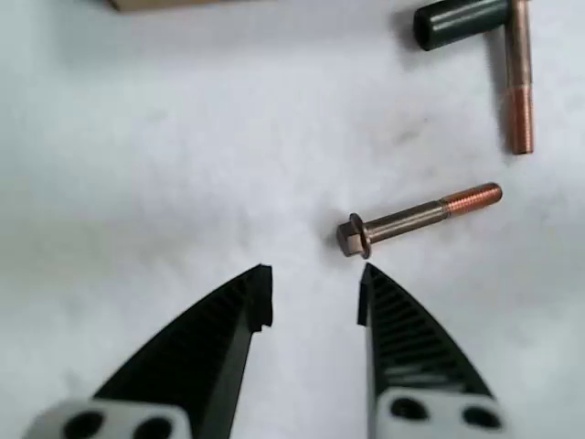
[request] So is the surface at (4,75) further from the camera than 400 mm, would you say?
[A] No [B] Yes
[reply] A
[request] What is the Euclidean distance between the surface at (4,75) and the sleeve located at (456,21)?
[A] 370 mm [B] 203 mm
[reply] B
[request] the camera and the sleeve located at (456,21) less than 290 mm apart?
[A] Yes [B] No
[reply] A
